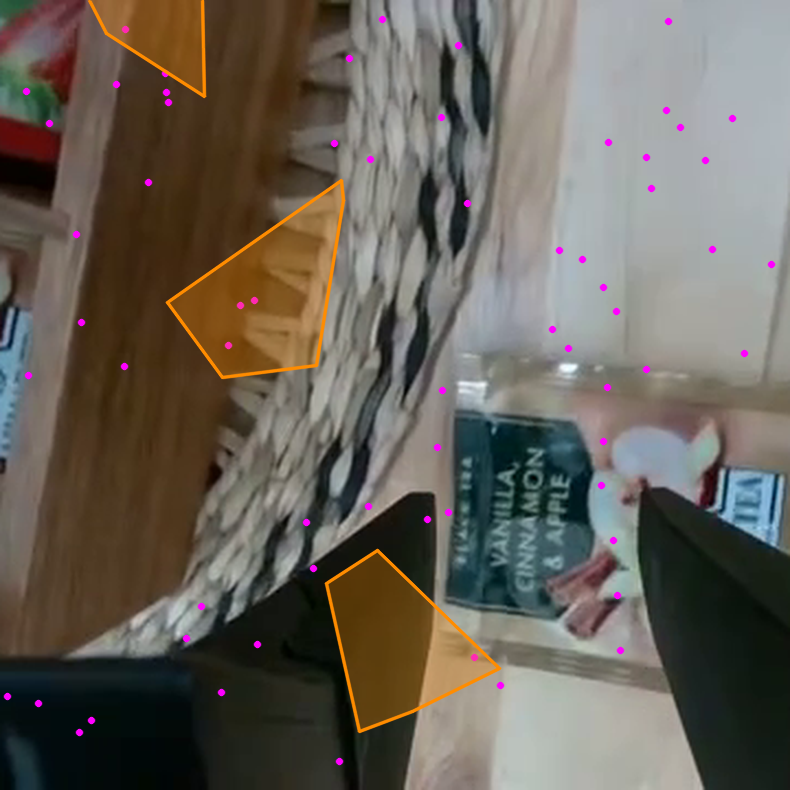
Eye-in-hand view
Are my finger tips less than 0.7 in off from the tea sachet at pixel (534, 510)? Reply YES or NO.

NO

